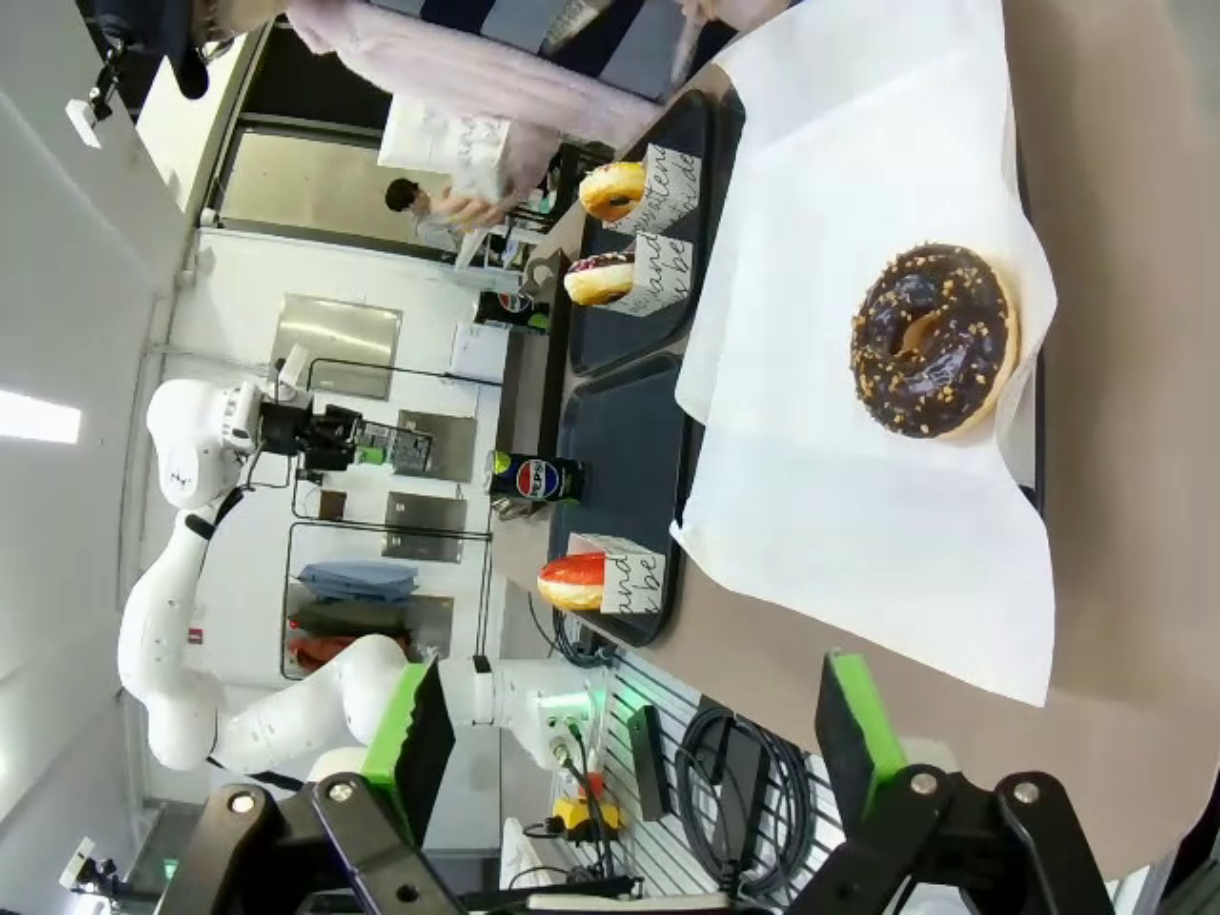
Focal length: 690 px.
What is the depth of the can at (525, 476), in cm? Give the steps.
Physical size ≈ 10.9 cm
Edges: (487, 472), (582, 484)
Size in pixels = √((582 - 487)² + (484 - 472)²) = 96 px
Distance = focal length · physical size / size in pixels = 690 · 10.9 / 96 = 78.3 cm
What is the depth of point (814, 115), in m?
0.427
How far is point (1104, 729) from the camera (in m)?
0.217
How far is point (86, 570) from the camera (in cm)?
219.4
